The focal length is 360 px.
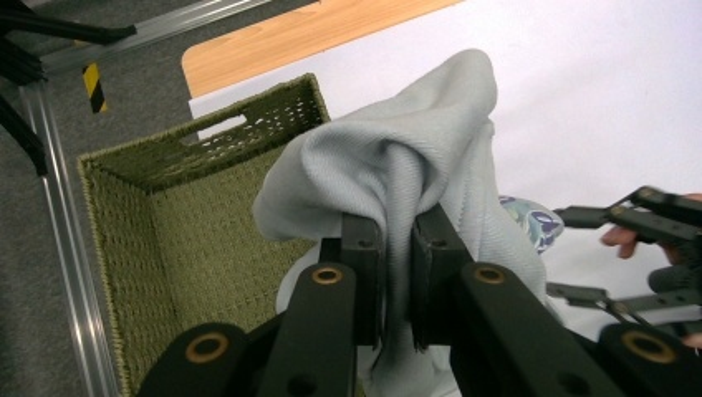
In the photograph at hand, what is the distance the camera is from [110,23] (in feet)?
4.109

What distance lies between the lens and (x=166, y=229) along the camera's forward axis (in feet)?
1.499

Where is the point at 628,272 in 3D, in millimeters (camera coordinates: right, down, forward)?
(334, 89, 429)

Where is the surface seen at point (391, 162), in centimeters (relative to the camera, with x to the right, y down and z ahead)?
(1.0, -0.9, 9.1)

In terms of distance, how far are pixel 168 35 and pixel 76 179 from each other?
1.877 ft

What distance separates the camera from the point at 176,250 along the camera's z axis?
1.479ft

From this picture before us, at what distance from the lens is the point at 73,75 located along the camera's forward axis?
1.235 meters

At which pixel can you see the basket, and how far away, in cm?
(189, 224), 45.7 cm

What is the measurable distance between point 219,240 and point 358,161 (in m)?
0.399

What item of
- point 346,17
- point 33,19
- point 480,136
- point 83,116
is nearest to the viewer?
point 480,136

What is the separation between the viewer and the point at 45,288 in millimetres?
1115

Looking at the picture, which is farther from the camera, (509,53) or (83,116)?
(83,116)

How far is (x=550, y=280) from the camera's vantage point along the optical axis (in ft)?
1.413

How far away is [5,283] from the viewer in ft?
3.686

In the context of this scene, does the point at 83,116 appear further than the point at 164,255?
Yes

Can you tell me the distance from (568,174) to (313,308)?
1.603ft

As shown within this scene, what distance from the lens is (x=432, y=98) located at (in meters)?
0.110

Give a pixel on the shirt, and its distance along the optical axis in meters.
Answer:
(389,166), 0.091 meters

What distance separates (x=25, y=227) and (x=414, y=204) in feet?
4.937
